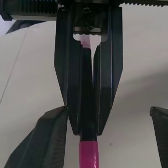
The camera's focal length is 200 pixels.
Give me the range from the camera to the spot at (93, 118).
about 4 inches
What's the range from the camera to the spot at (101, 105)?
about 4 inches
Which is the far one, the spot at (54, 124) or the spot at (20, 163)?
the spot at (54, 124)
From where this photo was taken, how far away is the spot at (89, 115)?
about 4 inches
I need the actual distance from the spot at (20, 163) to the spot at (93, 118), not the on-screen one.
about 2 inches
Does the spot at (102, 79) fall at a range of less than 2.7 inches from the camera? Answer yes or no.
no
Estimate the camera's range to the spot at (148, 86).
about 10 inches
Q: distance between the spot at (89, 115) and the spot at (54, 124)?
about 1 inch
